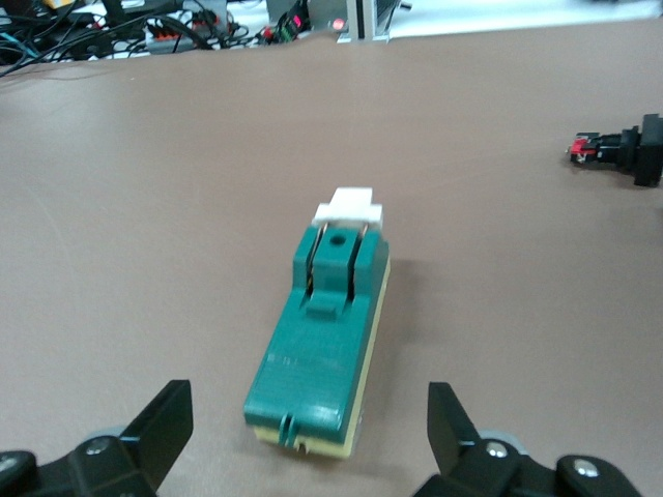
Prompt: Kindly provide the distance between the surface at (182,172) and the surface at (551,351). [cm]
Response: 33.8 cm

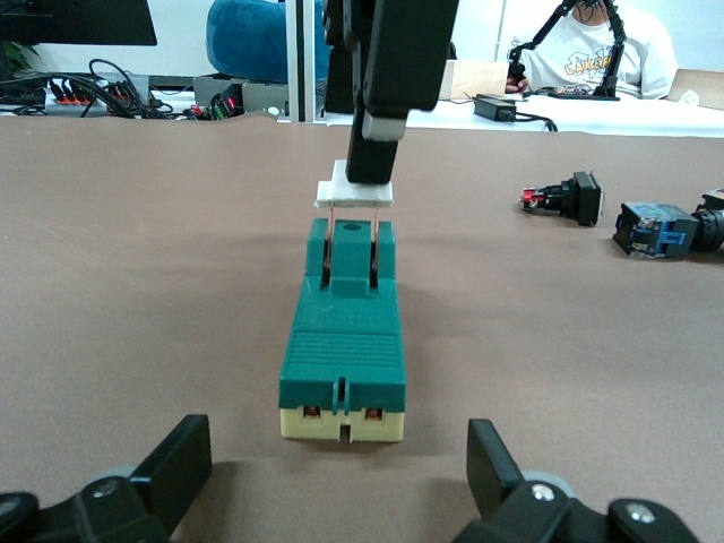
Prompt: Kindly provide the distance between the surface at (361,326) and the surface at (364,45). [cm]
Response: 11.3 cm

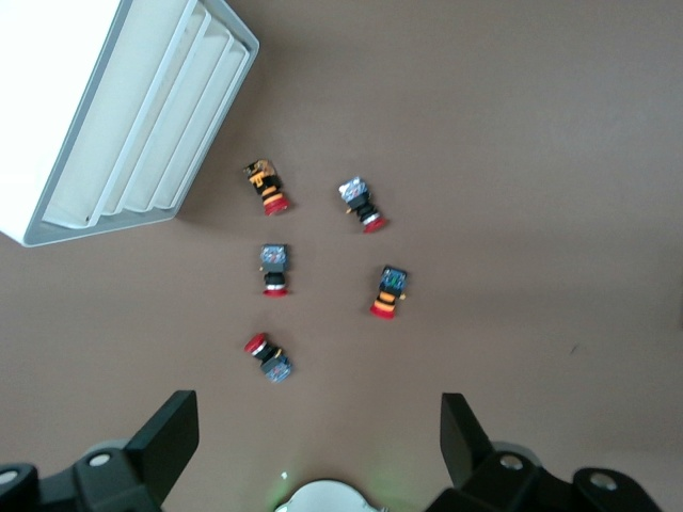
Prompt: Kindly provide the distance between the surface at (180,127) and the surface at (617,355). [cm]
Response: 70.9 cm

